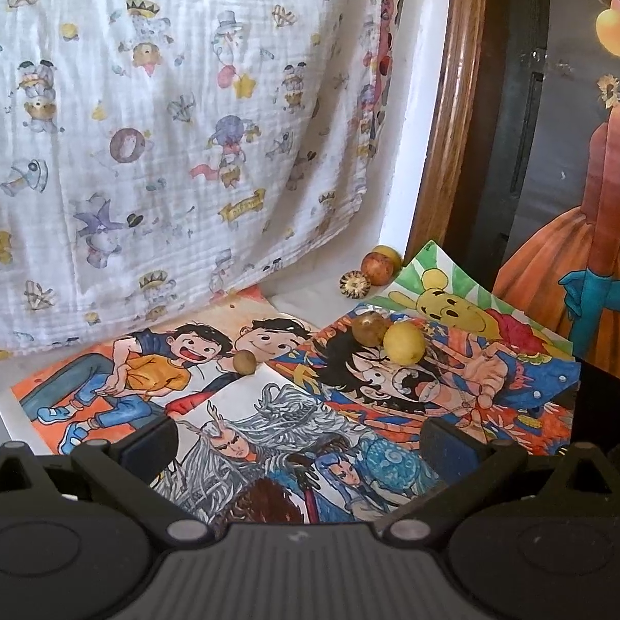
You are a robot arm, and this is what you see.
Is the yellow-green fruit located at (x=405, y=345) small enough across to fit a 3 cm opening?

No.

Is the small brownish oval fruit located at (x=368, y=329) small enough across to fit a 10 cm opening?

Yes.

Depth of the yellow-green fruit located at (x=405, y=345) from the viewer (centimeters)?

~46.3 cm.

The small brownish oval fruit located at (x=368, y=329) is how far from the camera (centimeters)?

~50.0 cm.

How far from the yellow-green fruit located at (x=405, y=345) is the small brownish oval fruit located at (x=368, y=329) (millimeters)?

~58 mm.

